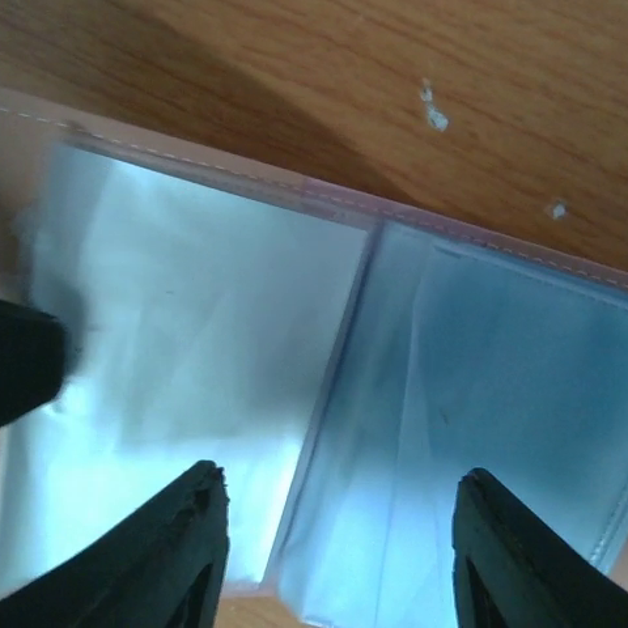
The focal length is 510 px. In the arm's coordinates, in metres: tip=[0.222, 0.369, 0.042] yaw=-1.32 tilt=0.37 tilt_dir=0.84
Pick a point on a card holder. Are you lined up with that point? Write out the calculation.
Card holder: at (462, 347)
Spot straight below the gripper: (365, 441)
Error right in the image: about 0.020 m
Error up in the image: about 0.023 m
Image right, in the arm's axes = (cos(yaw), sin(yaw)) = (cos(-1.32), sin(-1.32)) = (0.248, -0.969)
Image up, in the arm's axes = (-sin(yaw), cos(yaw)) = (0.969, 0.248)
Move = error right * image right + error up * image up = 0.020 * (0.248, -0.969) + 0.023 * (0.969, 0.248) = (0.027, -0.014) m
New position = tip + move = (0.222, 0.369) + (0.027, -0.014) = (0.249, 0.355) m
Distance to move = sqrt(0.027^2 + (-0.014)^2) = 0.030 m
Lined up (within 0.02 m)? 0.030 >= 0.02, so no
